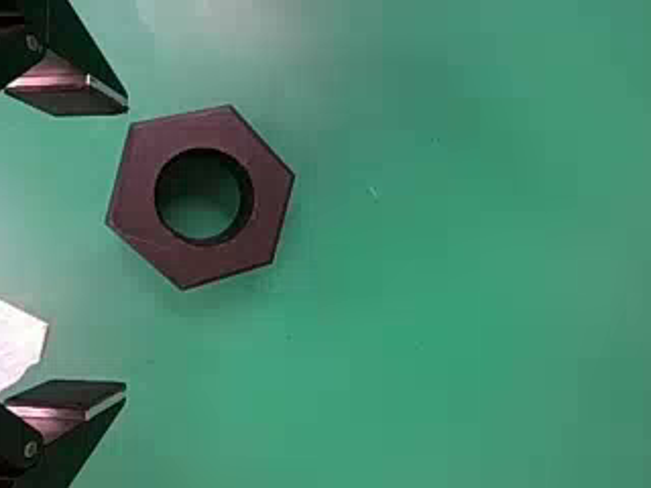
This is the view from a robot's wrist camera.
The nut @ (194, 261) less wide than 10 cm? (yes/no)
Yes.

